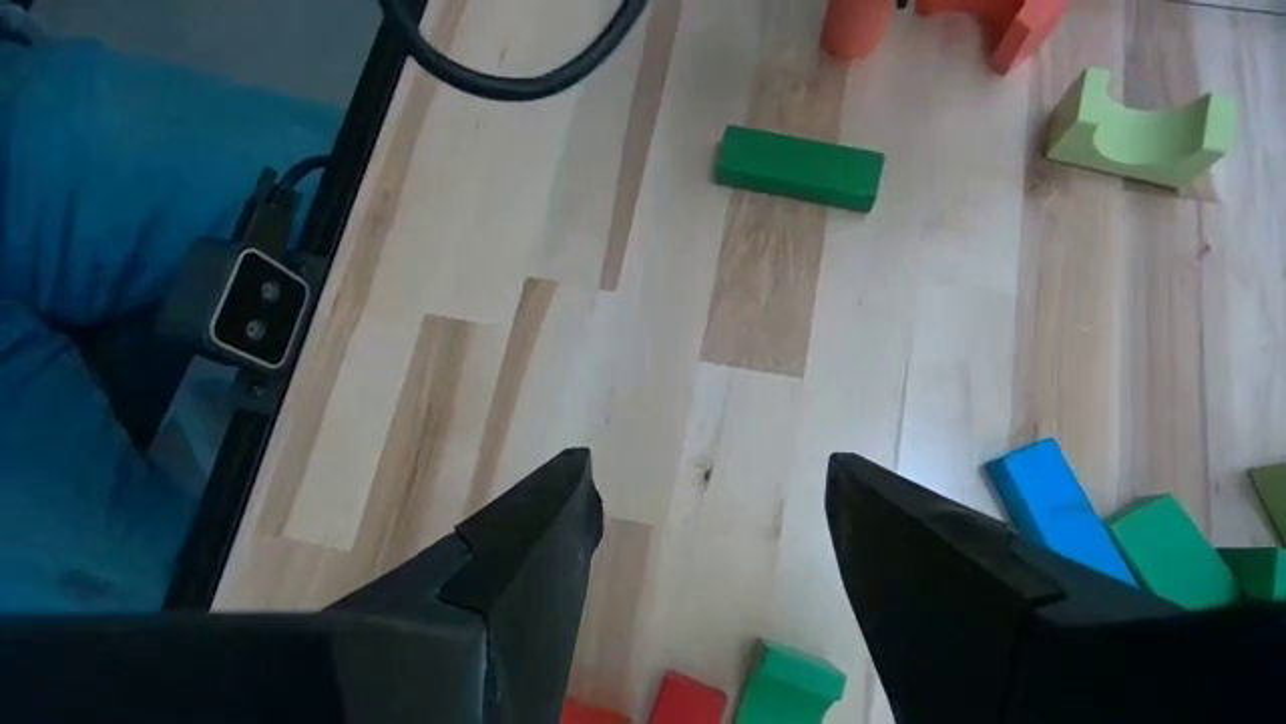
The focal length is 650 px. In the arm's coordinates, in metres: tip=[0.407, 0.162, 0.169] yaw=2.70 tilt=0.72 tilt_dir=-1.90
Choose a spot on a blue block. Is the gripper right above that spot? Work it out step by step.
Blue block: at (1055, 519)
Where the gripper would land: (716, 552)
Error right in the picture ≈ 0.129 m
Error up in the picture ≈ 0.010 m
Picture right, in the arm's axes = (cos(yaw), sin(yaw)) = (cos(2.70), sin(2.70)) = (-0.904, 0.427)
Picture up, in the arm's axes = (-sin(yaw), cos(yaw)) = (-0.427, -0.904)
Move = error right * picture right + error up * picture up = 0.129 * (-0.904, 0.427) + 0.010 * (-0.427, -0.904) = (-0.121, 0.046) m
Target = tip + move = (0.407, 0.162) + (-0.121, 0.046) = (0.286, 0.208) m
Distance to move = sqrt((-0.121)^2 + 0.046^2) = 0.129 m
Lined up (within 0.02 m)? 0.129 >= 0.02, so no
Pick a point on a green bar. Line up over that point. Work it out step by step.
Green bar: at (806, 169)
Where the gripper would land: (716, 552)
Error right in the picture ≈ 0.045 m
Error up in the picture ≈ 0.166 m
Picture right, in the arm's axes = (cos(yaw), sin(yaw)) = (cos(2.70), sin(2.70)) = (-0.904, 0.427)
Picture up, in the arm's axes = (-sin(yaw), cos(yaw)) = (-0.427, -0.904)
Move = error right * picture right + error up * picture up = 0.045 * (-0.904, 0.427) + 0.166 * (-0.427, -0.904) = (-0.112, -0.131) m
Target = tip + move = (0.407, 0.162) + (-0.112, -0.131) = (0.295, 0.031) m
Distance to move = sqrt((-0.112)^2 + (-0.131)^2) = 0.172 m
Lined up before moving (within 0.02 m)? 0.172 >= 0.02, so no
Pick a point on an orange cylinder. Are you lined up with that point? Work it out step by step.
Orange cylinder: at (846, 43)
Where the gripper would land: (716, 552)
Error right in the picture ≈ 0.070 m
Error up in the picture ≈ 0.238 m
Picture right, in the arm's axes = (cos(yaw), sin(yaw)) = (cos(2.70), sin(2.70)) = (-0.904, 0.427)
Picture up, in the arm's axes = (-sin(yaw), cos(yaw)) = (-0.427, -0.904)
Move = error right * picture right + error up * picture up = 0.070 * (-0.904, 0.427) + 0.238 * (-0.427, -0.904) = (-0.165, -0.185) m
Target = tip + move = (0.407, 0.162) + (-0.165, -0.185) = (0.242, -0.023) m
Distance to move = sqrt((-0.165)^2 + (-0.185)^2) = 0.248 m
Lined up (within 0.02 m)? 0.248 >= 0.02, so no
